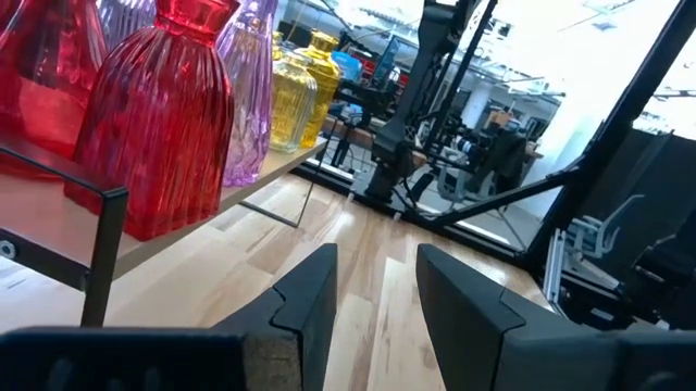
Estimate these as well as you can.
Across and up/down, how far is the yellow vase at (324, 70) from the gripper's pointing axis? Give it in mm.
In the end effector's frame, pointing the fingers straight at the yellow vase at (324, 70) calls for a shift of 40 millimetres left and 56 millimetres up.
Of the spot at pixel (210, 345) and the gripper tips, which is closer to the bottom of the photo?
The spot at pixel (210, 345) is nearer the bottom of the photo than the gripper tips.
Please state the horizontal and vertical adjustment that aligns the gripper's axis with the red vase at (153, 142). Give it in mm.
The alignment correction needed for the red vase at (153, 142) in the gripper frame is 95 millimetres left and 26 millimetres up.
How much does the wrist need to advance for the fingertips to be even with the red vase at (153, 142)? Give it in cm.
The red vase at (153, 142): 5.4 centimetres.
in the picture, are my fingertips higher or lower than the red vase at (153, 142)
In the picture, the fingertips appear lower than the red vase at (153, 142).
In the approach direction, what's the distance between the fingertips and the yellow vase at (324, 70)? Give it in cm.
About 32.1 centimetres, forward only.
